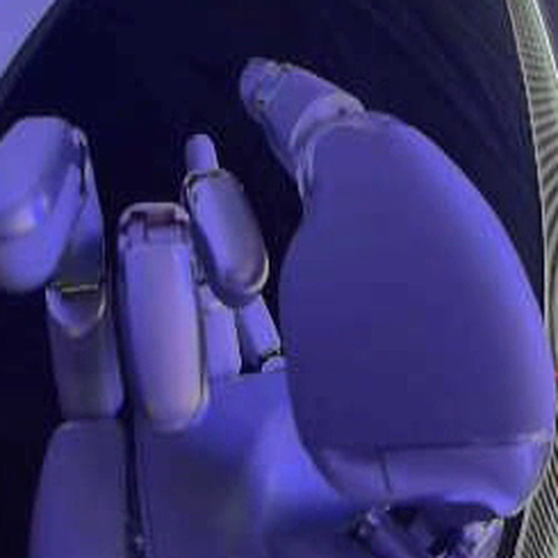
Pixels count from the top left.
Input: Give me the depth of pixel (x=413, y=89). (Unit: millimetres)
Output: approximately 854 millimetres
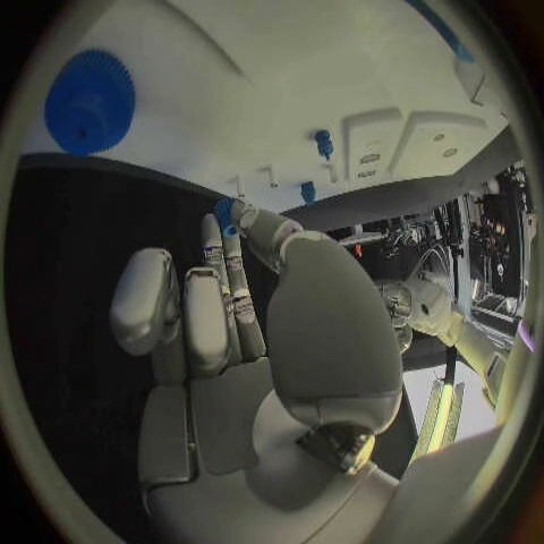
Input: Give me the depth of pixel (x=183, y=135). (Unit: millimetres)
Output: approximately 88 millimetres
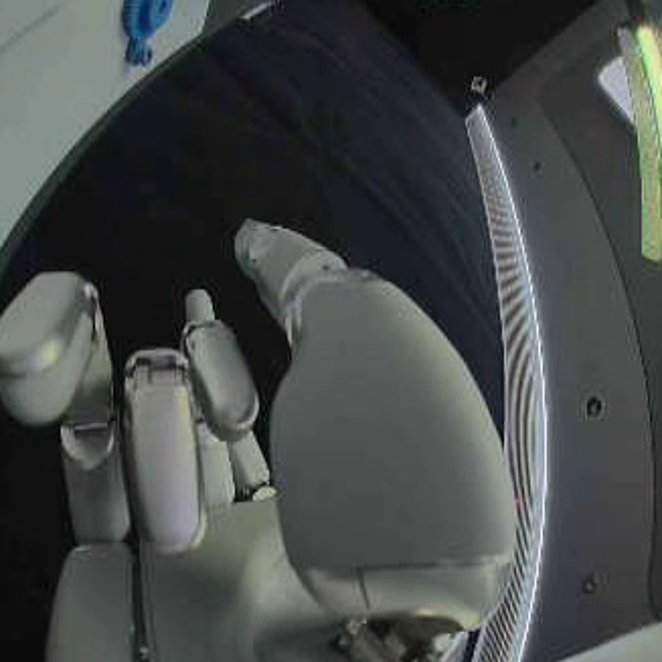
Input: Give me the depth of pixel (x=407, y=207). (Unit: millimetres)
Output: approximately 1155 millimetres
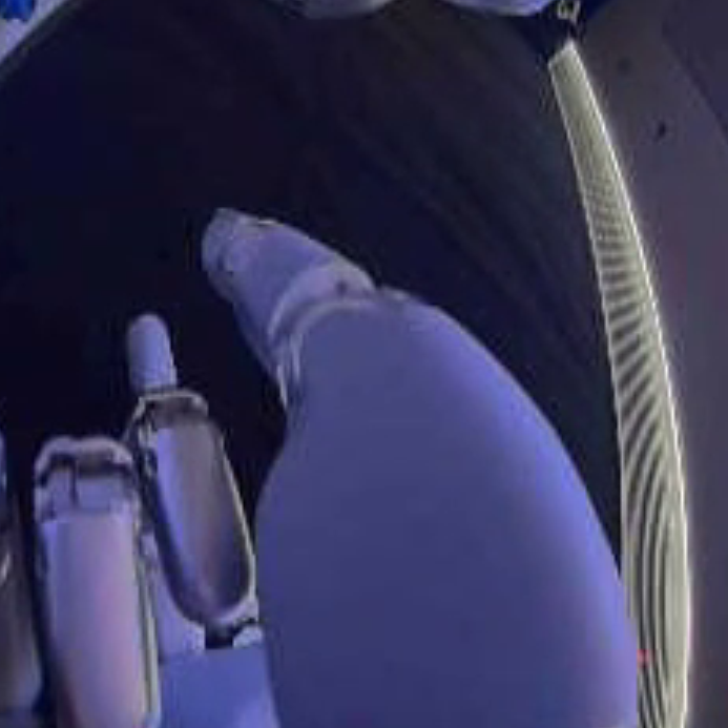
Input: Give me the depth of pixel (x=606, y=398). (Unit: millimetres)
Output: approximately 1494 millimetres
